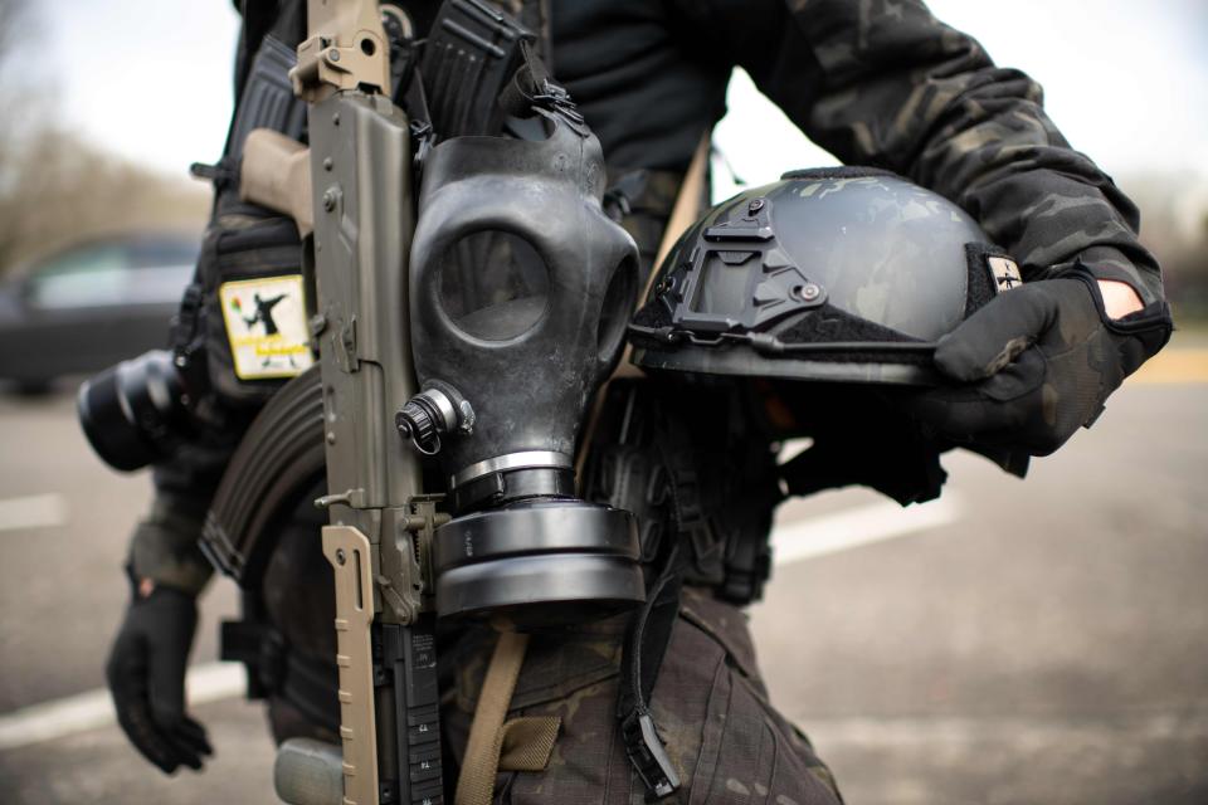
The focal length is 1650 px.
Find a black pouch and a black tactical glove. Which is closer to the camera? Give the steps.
Black pouch: pixel (253, 305), depth: about 104.6 cm
Black tactical glove: pixel (1036, 366), depth: about 83.6 cm
Depths: 83.6 < 104.6
Closer to the camera: black tactical glove
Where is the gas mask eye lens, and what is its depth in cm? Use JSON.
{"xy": [493, 284], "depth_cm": 92.8}
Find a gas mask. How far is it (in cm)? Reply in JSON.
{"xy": [521, 367], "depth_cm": 85.7}
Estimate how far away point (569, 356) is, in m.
0.866
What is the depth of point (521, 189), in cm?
84.8
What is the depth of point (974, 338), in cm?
82.9
